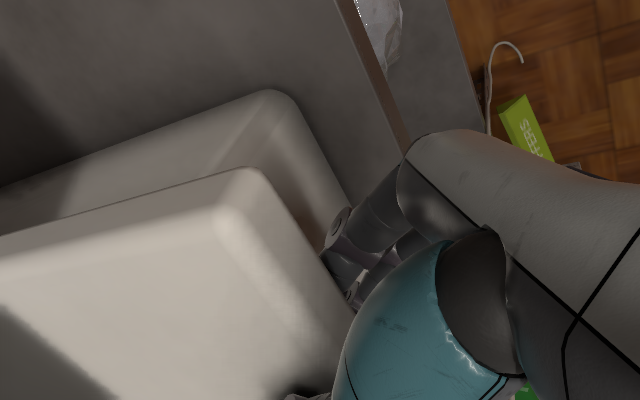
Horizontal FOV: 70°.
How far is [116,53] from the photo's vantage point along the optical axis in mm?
333

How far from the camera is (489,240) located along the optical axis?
0.316ft

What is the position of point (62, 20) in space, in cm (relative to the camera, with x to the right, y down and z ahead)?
(-18.4, -12.8, 32.6)

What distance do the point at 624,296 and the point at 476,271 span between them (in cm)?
2.7

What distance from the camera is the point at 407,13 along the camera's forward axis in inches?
27.68

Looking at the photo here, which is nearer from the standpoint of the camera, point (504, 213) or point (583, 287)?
point (583, 287)

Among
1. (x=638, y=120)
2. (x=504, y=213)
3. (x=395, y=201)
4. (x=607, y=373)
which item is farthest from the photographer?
(x=638, y=120)

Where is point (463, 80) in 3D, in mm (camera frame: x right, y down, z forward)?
(235, -196, 748)

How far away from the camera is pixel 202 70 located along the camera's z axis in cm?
32.4

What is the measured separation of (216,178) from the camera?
14.8cm

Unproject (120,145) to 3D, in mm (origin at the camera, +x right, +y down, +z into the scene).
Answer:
(-163, -45, 375)

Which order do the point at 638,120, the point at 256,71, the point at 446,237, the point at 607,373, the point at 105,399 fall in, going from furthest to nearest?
the point at 638,120
the point at 256,71
the point at 105,399
the point at 446,237
the point at 607,373

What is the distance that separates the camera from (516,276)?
84 millimetres

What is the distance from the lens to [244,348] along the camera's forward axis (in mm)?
170

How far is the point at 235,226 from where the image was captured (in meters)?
0.132

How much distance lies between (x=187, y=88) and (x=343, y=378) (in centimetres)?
27.6

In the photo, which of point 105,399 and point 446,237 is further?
point 105,399

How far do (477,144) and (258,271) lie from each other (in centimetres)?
7.4

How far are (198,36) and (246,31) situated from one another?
0.036m

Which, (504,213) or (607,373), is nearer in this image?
(607,373)

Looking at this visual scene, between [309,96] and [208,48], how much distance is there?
7.6cm

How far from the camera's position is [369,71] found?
299 mm

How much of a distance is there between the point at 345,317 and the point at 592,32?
3.252ft
